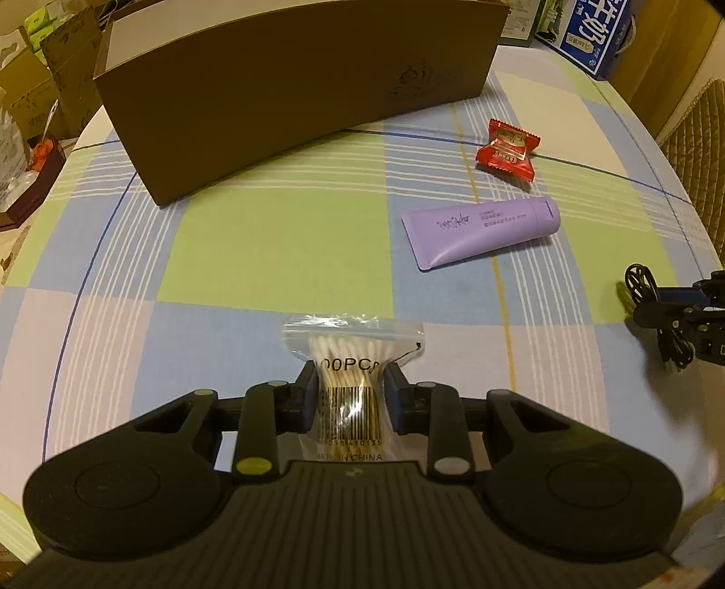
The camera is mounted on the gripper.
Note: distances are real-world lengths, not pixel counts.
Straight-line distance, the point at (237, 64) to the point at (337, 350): 177 mm.
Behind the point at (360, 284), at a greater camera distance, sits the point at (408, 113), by 86 mm.
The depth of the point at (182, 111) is 170 mm.
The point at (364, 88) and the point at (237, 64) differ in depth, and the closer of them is the point at (237, 64).
